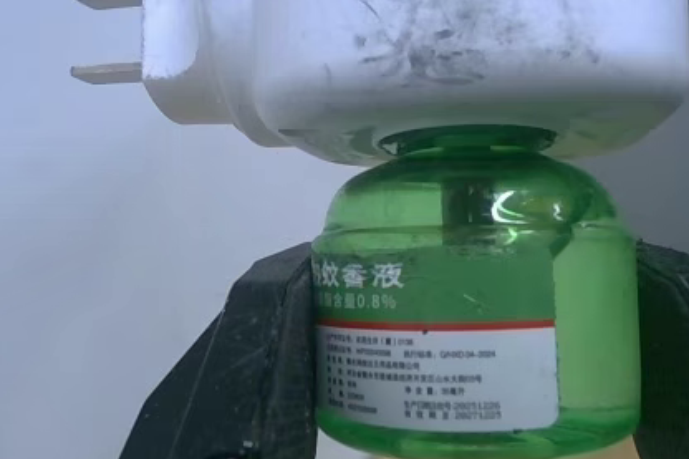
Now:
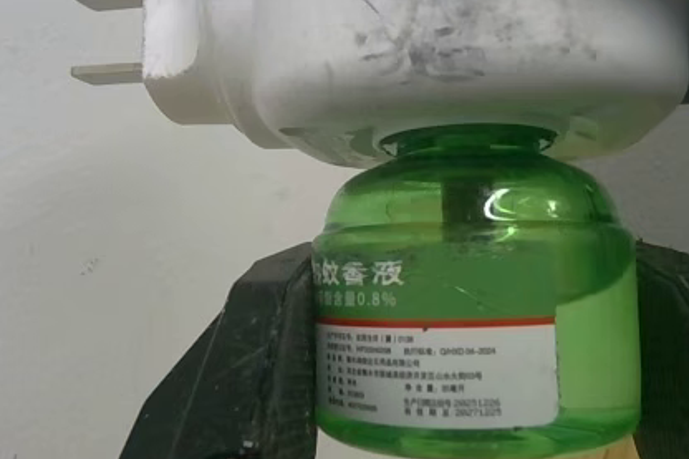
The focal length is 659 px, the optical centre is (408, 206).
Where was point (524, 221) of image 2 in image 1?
moved
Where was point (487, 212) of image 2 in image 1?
moved
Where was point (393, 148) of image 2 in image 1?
on the gripper
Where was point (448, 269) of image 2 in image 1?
moved
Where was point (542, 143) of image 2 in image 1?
on the gripper
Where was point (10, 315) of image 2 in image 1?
out of view
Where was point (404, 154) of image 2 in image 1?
on the gripper
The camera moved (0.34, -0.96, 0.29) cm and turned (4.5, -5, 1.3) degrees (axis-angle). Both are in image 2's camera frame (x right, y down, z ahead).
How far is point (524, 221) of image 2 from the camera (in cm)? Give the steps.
Match in image 1: it moved, so can't triangulate
Estimated depth ~ 7.3 cm
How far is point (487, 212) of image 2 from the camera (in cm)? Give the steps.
Match in image 1: it moved, so can't triangulate
Estimated depth ~ 7.3 cm
